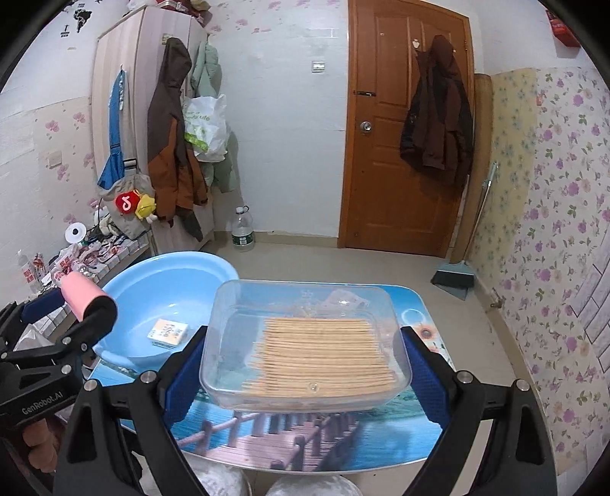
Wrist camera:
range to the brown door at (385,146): 1.37 m
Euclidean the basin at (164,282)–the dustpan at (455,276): 1.57 m
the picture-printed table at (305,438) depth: 0.22 m
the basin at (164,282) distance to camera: 0.39 m
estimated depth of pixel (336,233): 1.78 m
